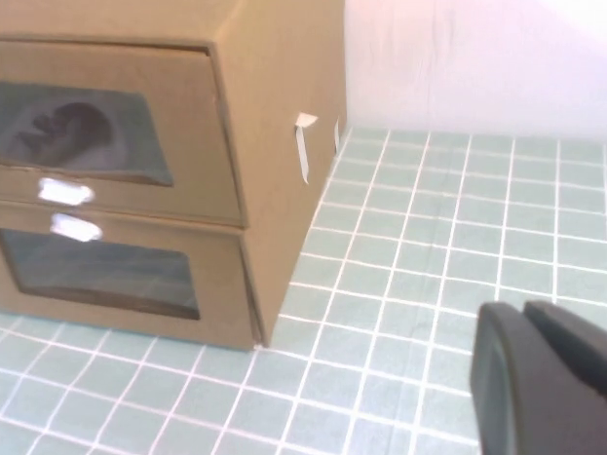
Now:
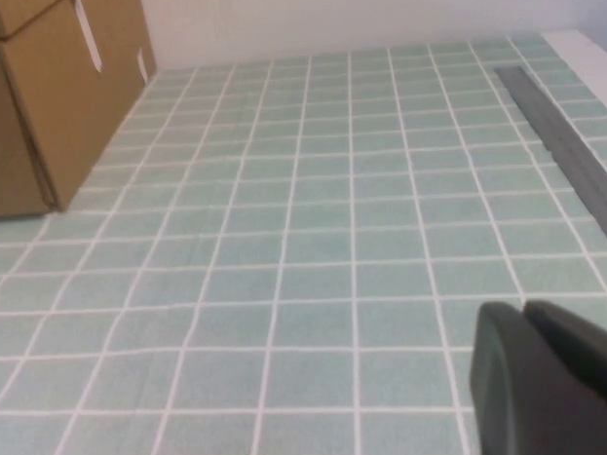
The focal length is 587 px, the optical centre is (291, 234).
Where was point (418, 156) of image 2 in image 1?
out of view
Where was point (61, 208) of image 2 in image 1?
[265, 343]
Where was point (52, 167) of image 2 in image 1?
[264, 314]
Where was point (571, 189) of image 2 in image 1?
out of view
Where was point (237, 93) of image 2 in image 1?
[431, 187]
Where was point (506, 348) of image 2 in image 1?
on the gripper
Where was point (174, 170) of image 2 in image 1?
[368, 306]
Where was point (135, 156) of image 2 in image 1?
[329, 272]
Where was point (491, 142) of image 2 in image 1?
out of view
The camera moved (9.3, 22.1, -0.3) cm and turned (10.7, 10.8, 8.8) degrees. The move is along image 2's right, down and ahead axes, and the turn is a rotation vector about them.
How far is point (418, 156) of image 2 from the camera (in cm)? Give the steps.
Match in image 1: out of view, so can't triangulate
Depth by eye ≈ 50.4 cm
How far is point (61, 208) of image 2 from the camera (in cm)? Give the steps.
Match in image 1: (265, 343)
Lens distortion: small
Corrected for the turn = (265, 343) rotated by (-10.7, -10.8, -8.8) degrees = (175, 478)
Parallax in y = 478 − 208 = 270 px
Pixels from centre = 478 − 234 = 244 px
Depth = (focal length × move down − pixels from centre × move ahead) / parallax = (587 × 22.1 − 244 × (-0.3)) / 270 = (12972.7 − (-73.2)) / 270 = 13045.9 / 270 = 48.3 cm
